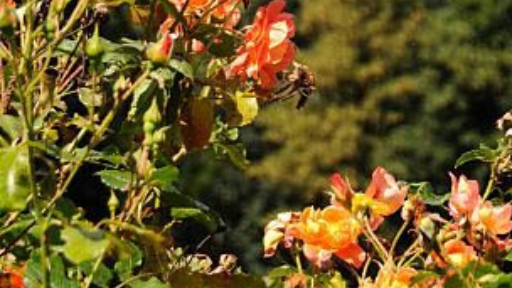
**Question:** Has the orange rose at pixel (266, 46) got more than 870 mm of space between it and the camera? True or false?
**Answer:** true

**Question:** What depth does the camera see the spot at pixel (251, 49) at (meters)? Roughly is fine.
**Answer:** about 1.47 m

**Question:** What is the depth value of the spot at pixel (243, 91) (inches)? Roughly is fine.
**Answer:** about 58 in

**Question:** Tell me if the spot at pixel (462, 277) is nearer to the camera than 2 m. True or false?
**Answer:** true

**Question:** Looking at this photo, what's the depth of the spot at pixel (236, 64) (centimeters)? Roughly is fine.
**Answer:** about 147 cm

